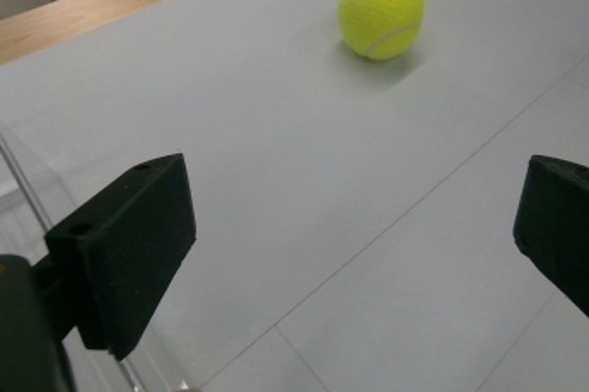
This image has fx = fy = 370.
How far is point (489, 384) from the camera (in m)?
0.185
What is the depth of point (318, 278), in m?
0.210
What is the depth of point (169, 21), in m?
0.325
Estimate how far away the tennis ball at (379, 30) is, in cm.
27.6
